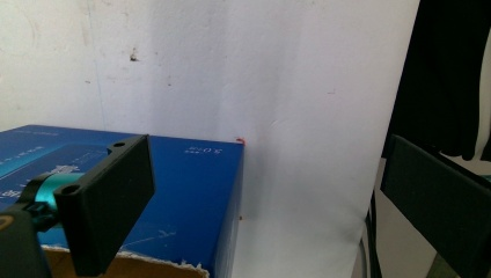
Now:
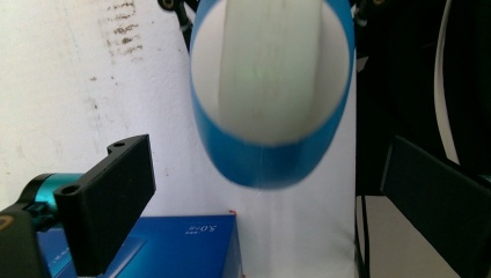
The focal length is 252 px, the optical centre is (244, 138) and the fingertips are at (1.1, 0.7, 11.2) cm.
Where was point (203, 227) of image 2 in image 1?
[206, 149]
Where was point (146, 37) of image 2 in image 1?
out of view
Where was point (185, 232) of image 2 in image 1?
[185, 150]
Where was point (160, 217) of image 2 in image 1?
[152, 135]
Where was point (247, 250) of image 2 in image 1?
[249, 189]
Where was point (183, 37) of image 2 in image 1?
out of view
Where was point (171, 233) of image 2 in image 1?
[167, 150]
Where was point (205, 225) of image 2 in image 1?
[208, 147]
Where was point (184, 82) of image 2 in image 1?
out of view
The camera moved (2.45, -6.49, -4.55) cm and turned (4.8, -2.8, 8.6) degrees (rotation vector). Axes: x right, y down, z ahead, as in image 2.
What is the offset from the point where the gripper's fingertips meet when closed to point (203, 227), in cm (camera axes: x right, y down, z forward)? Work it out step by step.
In image 1: (206, 149)
Lens distortion: small
Without the rotation = (206, 149) rotated by (-4.8, 2.8, -8.6) degrees = (222, 175)
Parallax in y = 175 - 227 = -52 px
Pixels from centre = 175 - 138 = 37 px
Depth = (focal length * move down - pixels from centre * move ahead) / parallax = (252 * (-6.49) - 37 * (-4.55)) / (-52) = (-1635.48 - (-168.35)) / (-52) = -1467.13 / (-52) = 28.2 cm
Right of the camera = (x - centre x) * depth / focal length = (203 - 244) * 28.2 / 252 = -4.6 cm
Down from the camera = (y - centre y) * depth / focal length = (227 - 138) * 28.2 / 252 = 10.0 cm
From the fingertips = (right, down, depth) - fingertips = (-4.6, 10.0, 28.2) - (1.1, 0.7, 11.2) = (-5.7, 9.3, 17.0) cm
Between the fingers? no
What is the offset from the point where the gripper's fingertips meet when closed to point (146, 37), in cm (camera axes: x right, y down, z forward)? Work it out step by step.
In image 1: out of view, so can't triangulate
Estimated depth: about 26.6 cm
Right of the camera = (x - centre x) * depth / focal length = (146 - 244) * 26.6 / 252 = -10.3 cm
Down from the camera = (y - centre y) * depth / focal length = (37 - 138) * 26.6 / 252 = -10.7 cm
From the fingertips = (right, down, depth) - fingertips = (-10.3, -10.7, 26.6) - (1.1, 0.7, 11.2) = (-11.4, -11.4, 15.4) cm
Between the fingers? no
